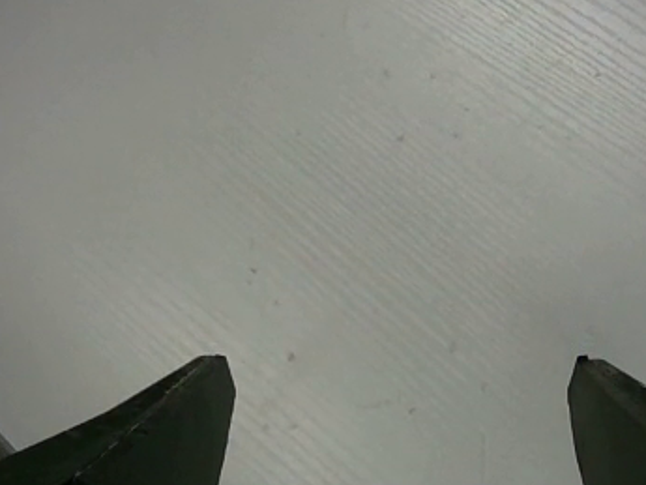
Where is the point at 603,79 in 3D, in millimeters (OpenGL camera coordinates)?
(95, 55, -243)

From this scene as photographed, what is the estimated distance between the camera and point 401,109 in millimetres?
266

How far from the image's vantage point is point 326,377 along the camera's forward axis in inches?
10.41

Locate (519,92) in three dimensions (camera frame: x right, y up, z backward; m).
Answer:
(0.068, 0.052, -0.252)

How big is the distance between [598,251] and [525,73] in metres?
0.067

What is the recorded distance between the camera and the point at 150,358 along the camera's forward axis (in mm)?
290

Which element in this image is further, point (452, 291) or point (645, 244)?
point (452, 291)

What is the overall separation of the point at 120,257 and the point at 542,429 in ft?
0.570

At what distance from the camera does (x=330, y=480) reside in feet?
0.852

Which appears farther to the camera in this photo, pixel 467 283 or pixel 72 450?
pixel 467 283

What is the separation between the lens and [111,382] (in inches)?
11.62

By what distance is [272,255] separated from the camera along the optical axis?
277mm

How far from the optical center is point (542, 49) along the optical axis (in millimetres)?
251

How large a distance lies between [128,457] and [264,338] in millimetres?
176

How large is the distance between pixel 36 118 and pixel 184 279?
9.9cm

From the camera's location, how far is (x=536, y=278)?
0.796 ft

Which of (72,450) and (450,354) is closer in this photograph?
(72,450)

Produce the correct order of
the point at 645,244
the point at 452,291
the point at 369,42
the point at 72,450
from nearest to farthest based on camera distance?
the point at 72,450 < the point at 645,244 < the point at 452,291 < the point at 369,42

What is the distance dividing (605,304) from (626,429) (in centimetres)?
13.8

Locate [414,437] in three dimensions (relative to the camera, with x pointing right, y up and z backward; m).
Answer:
(0.032, -0.067, -0.251)

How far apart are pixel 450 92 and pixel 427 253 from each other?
0.058 metres

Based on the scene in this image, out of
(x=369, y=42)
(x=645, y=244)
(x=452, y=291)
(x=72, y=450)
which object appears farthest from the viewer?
(x=369, y=42)

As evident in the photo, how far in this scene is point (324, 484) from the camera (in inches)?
10.24
